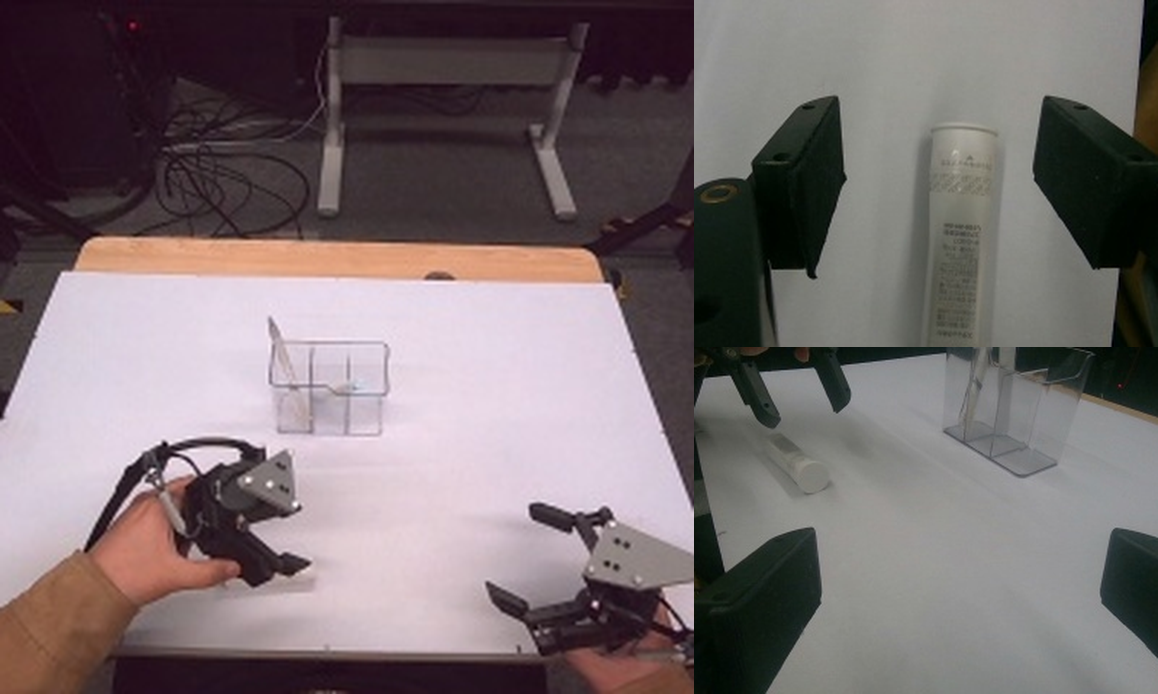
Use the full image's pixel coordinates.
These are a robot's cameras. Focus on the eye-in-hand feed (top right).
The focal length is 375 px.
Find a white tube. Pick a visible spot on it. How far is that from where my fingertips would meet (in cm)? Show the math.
Where the fingertips would meet: at (930, 124), depth ≈ 10.8 cm
White tube: at (962, 236), depth ≈ 13.4 cm
Ahead = object depth − fingertip depth = 13.4 − 10.8 = 2.6 cm
Right of the fingertips ≈ 1.3 cm
Down from the fingertips ≈ 3.9 cm
Total distance = √(ahead² + right² + down²) = √(2.6² + 1.3² + 3.9²) = 4.9 cm
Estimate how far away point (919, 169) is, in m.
0.159
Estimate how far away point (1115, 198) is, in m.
0.074
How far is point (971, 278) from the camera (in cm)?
13.2
